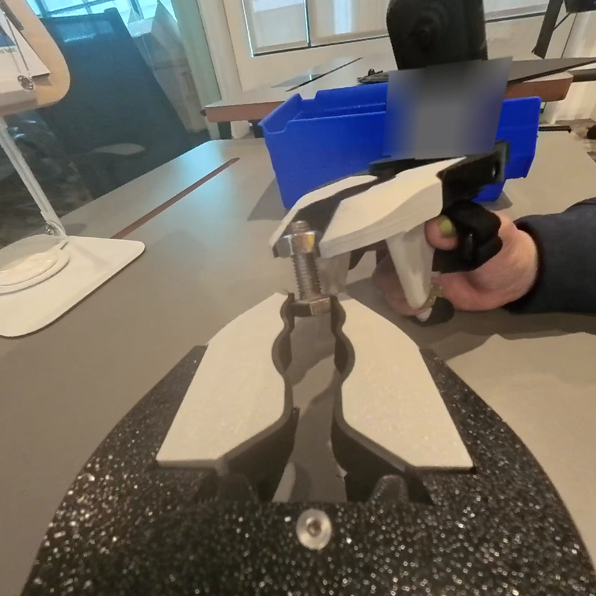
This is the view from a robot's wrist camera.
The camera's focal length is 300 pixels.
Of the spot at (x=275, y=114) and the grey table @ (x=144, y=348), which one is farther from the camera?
spot at (x=275, y=114)
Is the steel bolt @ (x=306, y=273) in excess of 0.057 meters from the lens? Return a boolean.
true
